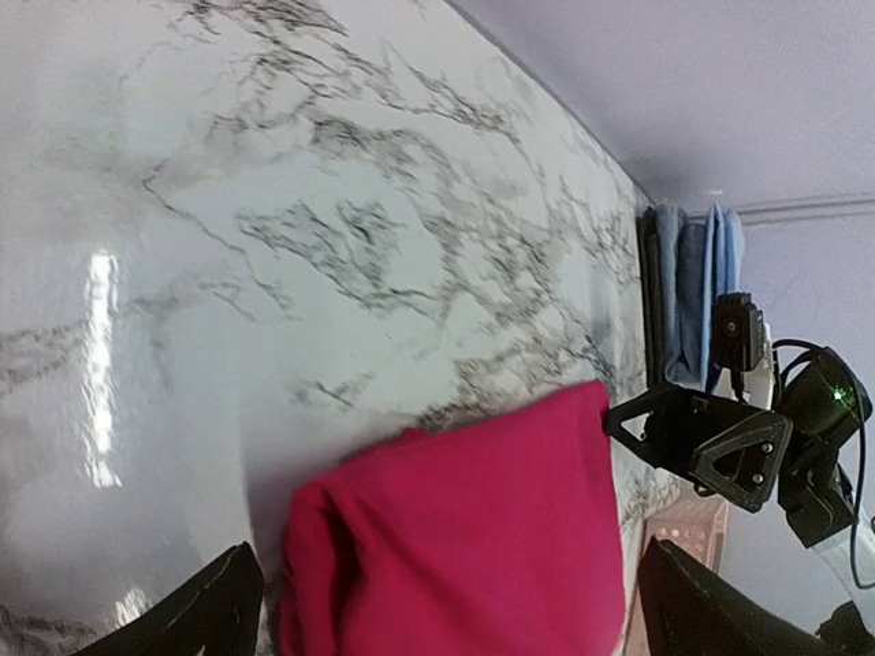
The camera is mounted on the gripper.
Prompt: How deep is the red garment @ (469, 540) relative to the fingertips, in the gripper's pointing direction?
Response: 6.7 cm.

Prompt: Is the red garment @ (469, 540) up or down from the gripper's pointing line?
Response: Down.

